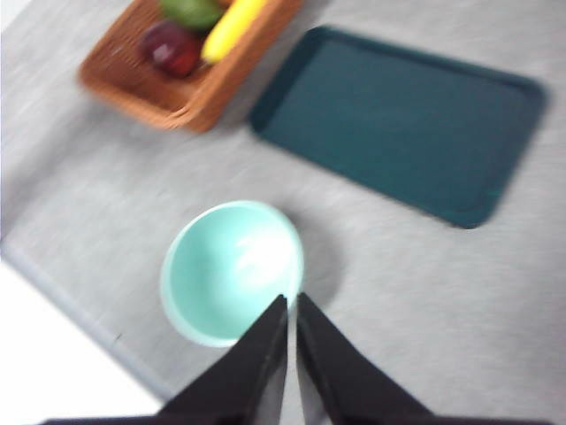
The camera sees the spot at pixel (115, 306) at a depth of 41 cm.
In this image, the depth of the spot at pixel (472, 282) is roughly 32 cm.
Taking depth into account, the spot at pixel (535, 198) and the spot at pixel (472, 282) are 9 cm apart.
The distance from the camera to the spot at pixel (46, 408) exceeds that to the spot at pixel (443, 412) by 9 cm.
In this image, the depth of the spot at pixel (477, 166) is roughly 36 cm.
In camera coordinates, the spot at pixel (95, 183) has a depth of 48 cm.
